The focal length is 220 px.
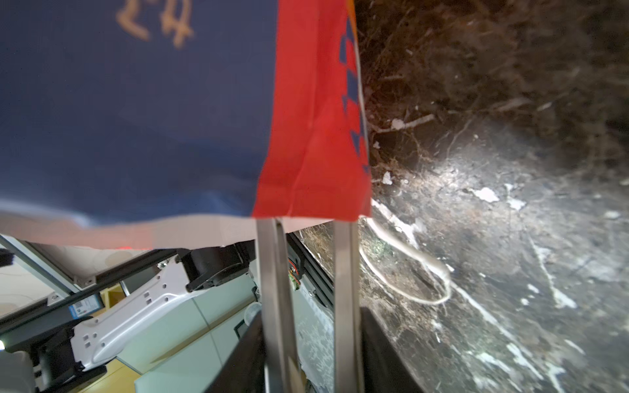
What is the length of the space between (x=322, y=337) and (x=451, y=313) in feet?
1.049

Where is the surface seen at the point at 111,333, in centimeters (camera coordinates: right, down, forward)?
(-31.2, 19.9, 33.7)

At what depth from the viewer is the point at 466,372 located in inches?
6.80

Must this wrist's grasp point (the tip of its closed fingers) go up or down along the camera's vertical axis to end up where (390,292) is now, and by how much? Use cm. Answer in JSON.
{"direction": "down", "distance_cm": 3.9}

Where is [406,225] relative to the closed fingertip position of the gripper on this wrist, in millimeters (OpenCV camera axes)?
(72, -28, 75)

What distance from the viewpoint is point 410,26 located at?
0.120 metres

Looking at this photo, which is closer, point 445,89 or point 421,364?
point 445,89

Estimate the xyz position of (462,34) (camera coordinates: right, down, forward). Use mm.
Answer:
(70, -71, 104)

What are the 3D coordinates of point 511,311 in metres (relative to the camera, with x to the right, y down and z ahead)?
(0.116, 0.065, 0.129)

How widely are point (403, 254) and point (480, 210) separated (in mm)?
73

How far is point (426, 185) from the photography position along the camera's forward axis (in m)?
0.145

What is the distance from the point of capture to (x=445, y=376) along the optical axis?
194 mm

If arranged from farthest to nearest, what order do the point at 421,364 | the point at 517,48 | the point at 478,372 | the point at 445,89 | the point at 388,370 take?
1. the point at 421,364
2. the point at 478,372
3. the point at 445,89
4. the point at 517,48
5. the point at 388,370

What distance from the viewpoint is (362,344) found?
0.078 m

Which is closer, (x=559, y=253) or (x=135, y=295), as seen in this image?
(x=559, y=253)

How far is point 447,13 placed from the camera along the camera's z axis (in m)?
0.105

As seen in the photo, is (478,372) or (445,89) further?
(478,372)

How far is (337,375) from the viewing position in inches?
2.83

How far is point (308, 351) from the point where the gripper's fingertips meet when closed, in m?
0.553

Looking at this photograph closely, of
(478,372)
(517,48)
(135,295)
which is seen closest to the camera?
(517,48)

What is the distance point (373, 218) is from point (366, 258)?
0.050 metres

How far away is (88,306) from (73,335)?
351 millimetres

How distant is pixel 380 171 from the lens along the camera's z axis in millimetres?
171

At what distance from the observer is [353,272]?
0.075 m

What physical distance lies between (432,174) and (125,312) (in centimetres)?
46.1

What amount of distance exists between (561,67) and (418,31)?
0.063 m

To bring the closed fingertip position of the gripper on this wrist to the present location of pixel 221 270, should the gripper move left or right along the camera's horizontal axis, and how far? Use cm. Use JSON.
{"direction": "left", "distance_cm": 13.8}
